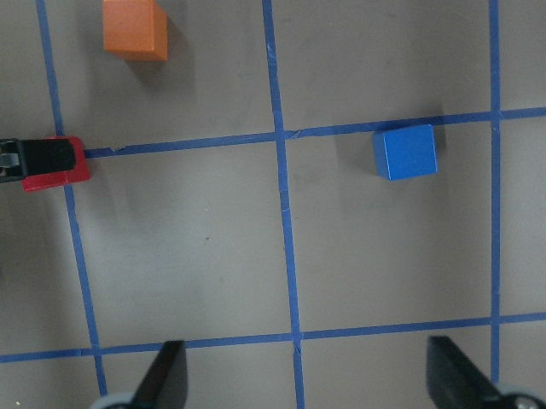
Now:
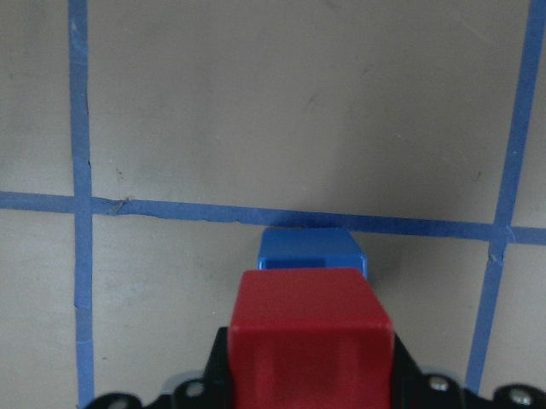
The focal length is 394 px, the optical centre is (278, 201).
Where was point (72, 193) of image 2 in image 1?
[274, 130]
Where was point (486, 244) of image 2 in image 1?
[489, 122]
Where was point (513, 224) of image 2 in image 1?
[501, 109]
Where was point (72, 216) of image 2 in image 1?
[274, 142]
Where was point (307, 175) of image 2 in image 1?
[391, 101]
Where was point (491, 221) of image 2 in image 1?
[489, 110]
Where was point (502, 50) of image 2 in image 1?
[479, 22]
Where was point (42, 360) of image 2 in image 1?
[263, 224]
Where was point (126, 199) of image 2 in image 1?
[301, 129]
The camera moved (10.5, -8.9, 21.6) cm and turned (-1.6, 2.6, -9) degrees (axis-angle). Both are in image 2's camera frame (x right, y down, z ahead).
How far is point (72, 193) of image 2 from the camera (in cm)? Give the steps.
Match in image 1: (274, 130)
Lens distortion: small
Without the rotation = (274, 130) rotated by (1.6, -2.6, 9) degrees = (268, 117)
Disparity in x = 268 - 72 = 196 px
Pixels from centre = 268 - 278 = -10 px
Depth = (focal length * move right - pixels from centre * move ahead) / disparity = (394 * 10.5 - (-10) * 21.6) / 196 = (4137 - (-216)) / 196 = 4353 / 196 = 22.2 cm
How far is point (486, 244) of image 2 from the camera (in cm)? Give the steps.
Match in image 1: (489, 122)
Lens distortion: small
Without the rotation = (489, 122) rotated by (1.6, -2.6, 9) degrees = (478, 145)
Disparity in y = 145 - 244 = -99 px
Pixels from centre = 145 - 201 = -56 px
Depth = (focal length * move down - pixels from centre * move ahead) / disparity = (394 * (-8.9) - (-56) * 21.6) / (-99) = (-3506.6 - (-1209.6)) / (-99) = -2297 / (-99) = 23.2 cm
